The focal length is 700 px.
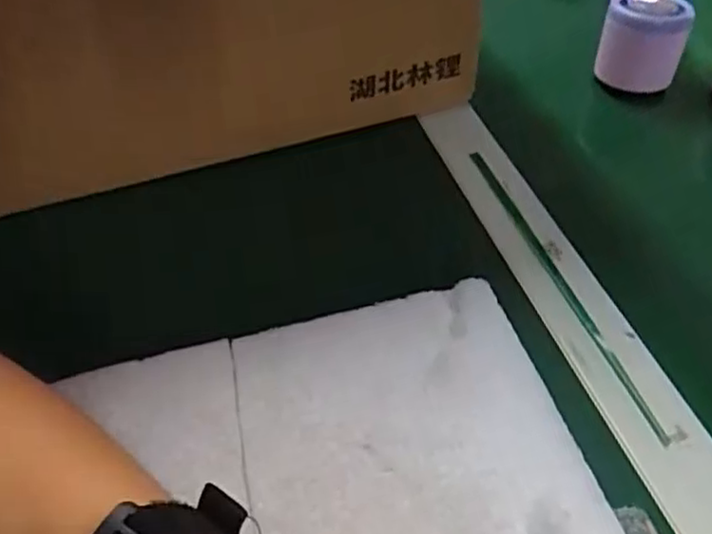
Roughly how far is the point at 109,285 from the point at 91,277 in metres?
0.015

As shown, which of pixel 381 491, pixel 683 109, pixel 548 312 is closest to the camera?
pixel 381 491

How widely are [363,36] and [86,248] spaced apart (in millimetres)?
242

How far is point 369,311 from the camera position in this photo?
0.371 m

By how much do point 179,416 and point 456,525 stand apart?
134 mm

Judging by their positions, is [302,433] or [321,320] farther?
[321,320]

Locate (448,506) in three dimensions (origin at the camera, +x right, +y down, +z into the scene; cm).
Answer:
(3.9, 10.2, 30.2)

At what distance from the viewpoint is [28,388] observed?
0.944ft

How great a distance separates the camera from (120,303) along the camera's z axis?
1.725ft

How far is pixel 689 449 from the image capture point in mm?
330

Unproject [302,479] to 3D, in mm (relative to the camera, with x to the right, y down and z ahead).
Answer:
(-24, 94, 309)

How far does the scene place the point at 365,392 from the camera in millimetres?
338

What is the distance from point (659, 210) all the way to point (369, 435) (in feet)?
1.336

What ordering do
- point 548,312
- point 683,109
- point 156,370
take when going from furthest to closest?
point 683,109
point 548,312
point 156,370

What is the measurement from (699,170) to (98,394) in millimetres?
498

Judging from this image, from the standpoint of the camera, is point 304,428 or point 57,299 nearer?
point 304,428

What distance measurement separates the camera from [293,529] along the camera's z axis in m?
0.295

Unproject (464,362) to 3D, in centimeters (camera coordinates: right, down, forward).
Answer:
(5.3, 4.7, 34.8)

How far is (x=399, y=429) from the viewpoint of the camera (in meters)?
0.326

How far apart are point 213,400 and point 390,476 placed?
9.1 cm

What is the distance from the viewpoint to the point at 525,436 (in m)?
0.320

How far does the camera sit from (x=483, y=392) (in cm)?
33.6

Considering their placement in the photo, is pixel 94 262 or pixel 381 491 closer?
pixel 381 491
